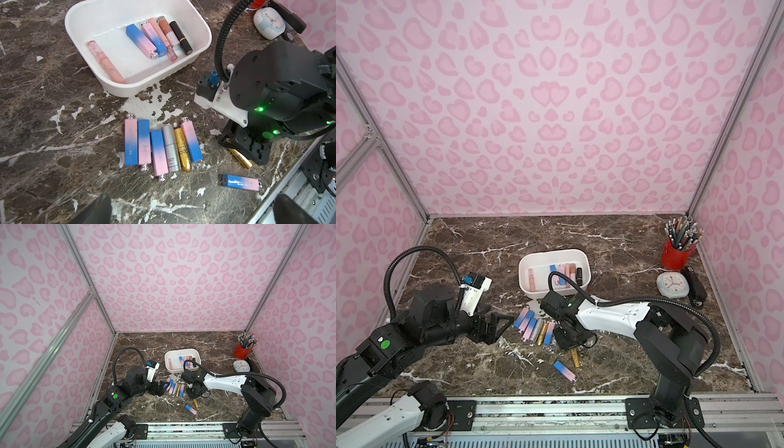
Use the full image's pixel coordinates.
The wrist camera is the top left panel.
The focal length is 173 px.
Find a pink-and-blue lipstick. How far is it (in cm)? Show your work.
Location: (241, 182)
Opposite edges: (222, 180), (259, 185)
Span in the image = √((259 - 222)² + (185 - 180)²) = 37 px
Physical span ≈ 7.4 cm
Depth = focal length × physical span / span in the image = 173 × 7.4 / 37 = 34.6 cm
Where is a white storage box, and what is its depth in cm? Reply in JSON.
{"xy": [101, 4], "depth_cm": 30.3}
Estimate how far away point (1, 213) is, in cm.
21.4
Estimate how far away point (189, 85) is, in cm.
38.1
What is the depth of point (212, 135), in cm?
35.8
